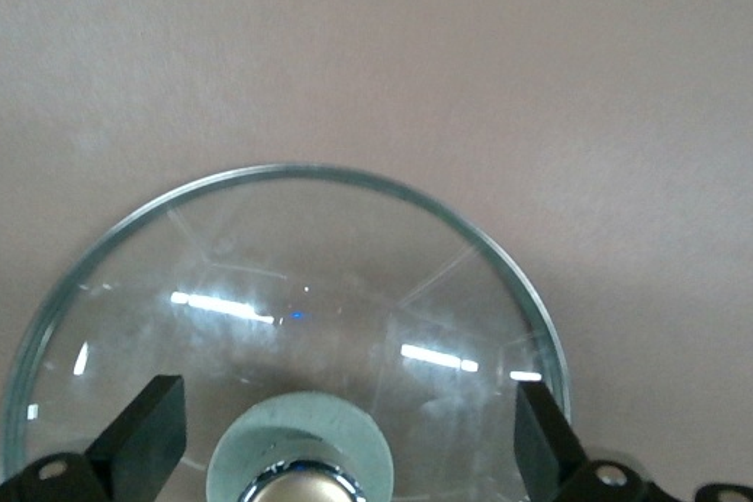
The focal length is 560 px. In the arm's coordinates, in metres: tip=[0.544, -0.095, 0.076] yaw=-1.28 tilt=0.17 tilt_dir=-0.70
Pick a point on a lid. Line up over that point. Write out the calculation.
Lid: pixel (328, 285)
Going straight down, the gripper lands at: (336, 340)
Offset right in the picture ≈ -0.003 m
Offset up in the picture ≈ 0.025 m
Picture right, in the arm's axes = (cos(yaw), sin(yaw)) = (cos(-1.28), sin(-1.28)) = (0.287, -0.958)
Picture up, in the arm's axes = (-sin(yaw), cos(yaw)) = (0.958, 0.287)
Move = offset right · picture right + offset up · picture up = -0.003 · (0.287, -0.958) + 0.025 · (0.958, 0.287) = (0.023, 0.010) m
Target = tip + move = (0.544, -0.095) + (0.023, 0.010) = (0.567, -0.085) m
Length of the move = √(0.023² + 0.010²) = 0.025 m
Lined up before moving (within 0.02 m)? 0.025 ≥ 0.02, so no
